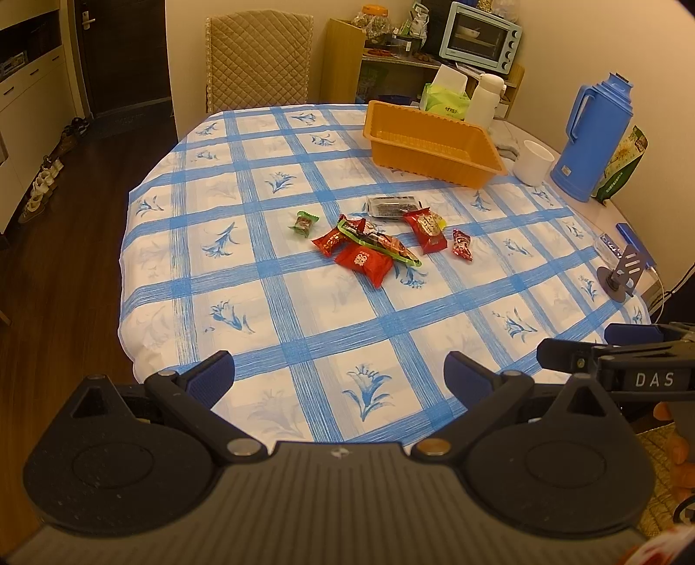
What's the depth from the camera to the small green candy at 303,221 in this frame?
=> roughly 43.5 centimeters
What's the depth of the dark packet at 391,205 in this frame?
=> roughly 47.1 centimeters
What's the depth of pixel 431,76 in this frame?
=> roughly 141.2 centimeters
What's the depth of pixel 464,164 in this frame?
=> roughly 51.4 centimeters
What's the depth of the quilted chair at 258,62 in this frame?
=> roughly 107.3 centimeters
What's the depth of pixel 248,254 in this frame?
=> roughly 40.5 centimeters
